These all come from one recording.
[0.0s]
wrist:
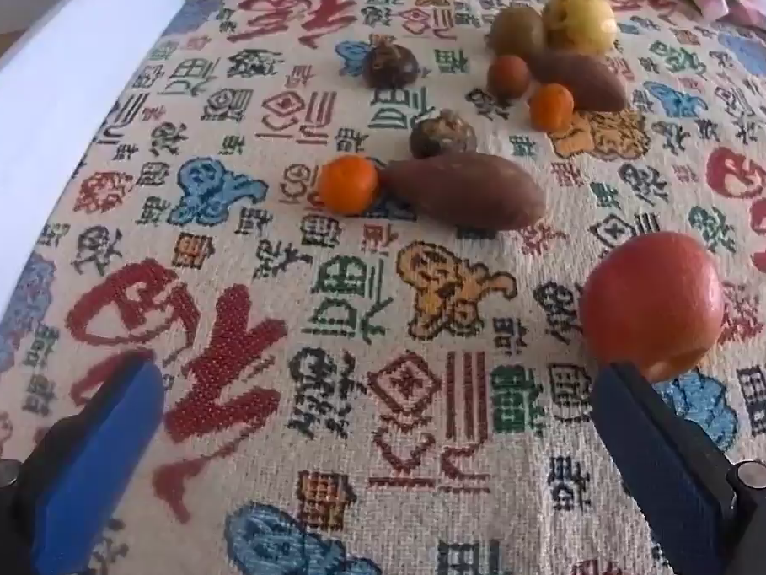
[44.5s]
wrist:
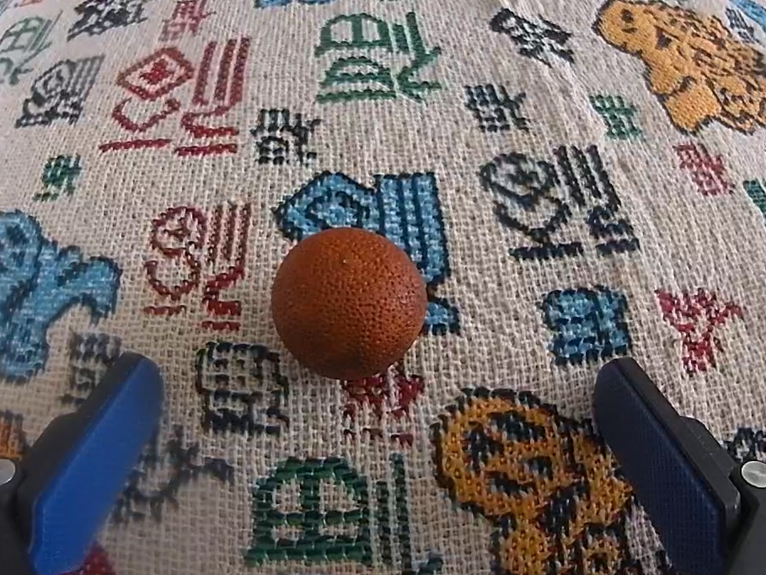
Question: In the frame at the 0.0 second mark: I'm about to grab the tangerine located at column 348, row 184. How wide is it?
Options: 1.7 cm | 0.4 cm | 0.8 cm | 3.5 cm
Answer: 3.5 cm

